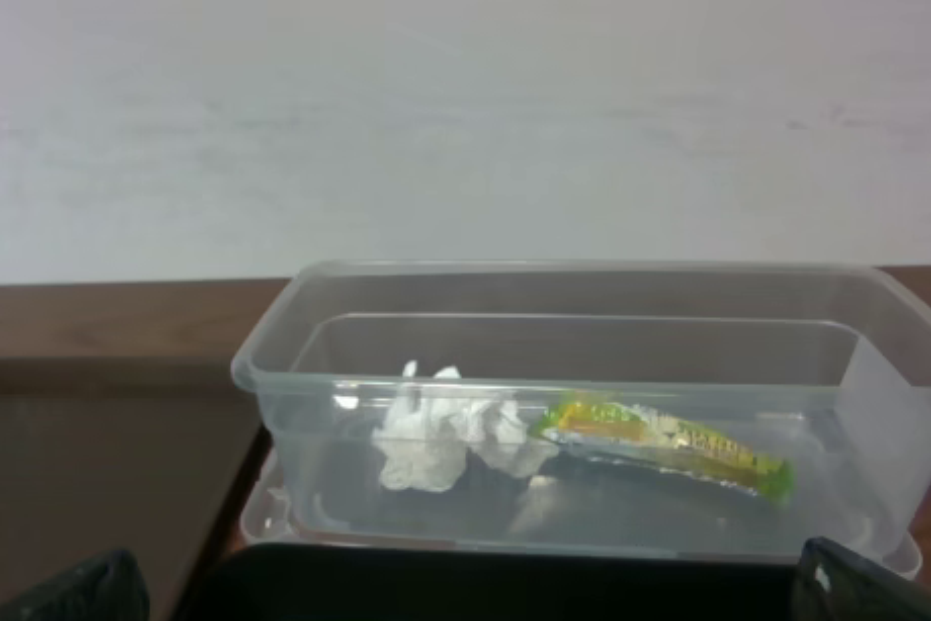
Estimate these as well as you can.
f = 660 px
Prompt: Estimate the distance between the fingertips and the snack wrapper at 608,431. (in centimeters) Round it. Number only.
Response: 20

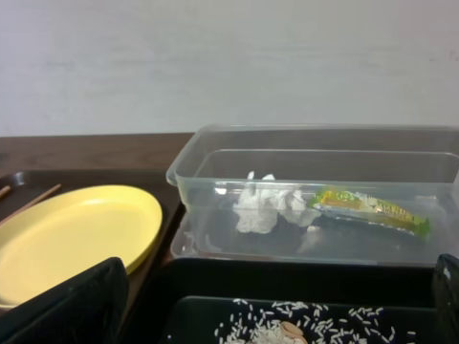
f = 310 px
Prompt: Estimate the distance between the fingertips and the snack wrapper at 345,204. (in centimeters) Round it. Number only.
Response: 20

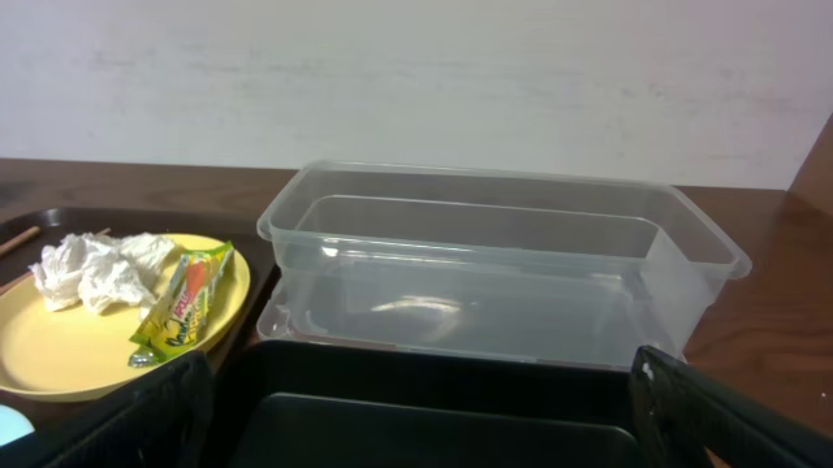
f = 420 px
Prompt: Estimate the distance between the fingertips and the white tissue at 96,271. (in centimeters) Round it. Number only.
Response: 34

